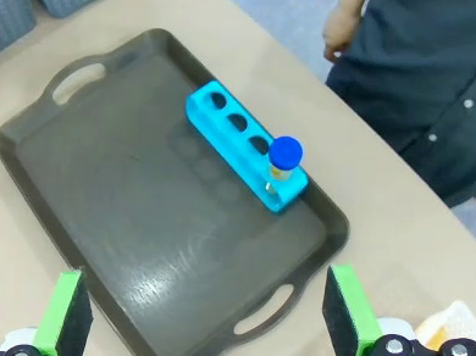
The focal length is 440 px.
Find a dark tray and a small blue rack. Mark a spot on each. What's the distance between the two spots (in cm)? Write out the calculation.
Dark tray: at (180, 251), depth ≈ 50.9 cm
Small blue rack: at (217, 115), depth ≈ 51.5 cm
Offset across the image ≈ 16.5 cm
Depth offset = 51.5 − 50.9 = 0.6 cm
Straight-line distance = √(offset across the image² + depth offset²) = √(16.5² + 0.6²) = 16.5 cm
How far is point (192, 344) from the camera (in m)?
0.469
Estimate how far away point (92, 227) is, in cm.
51.9
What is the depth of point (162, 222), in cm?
52.2
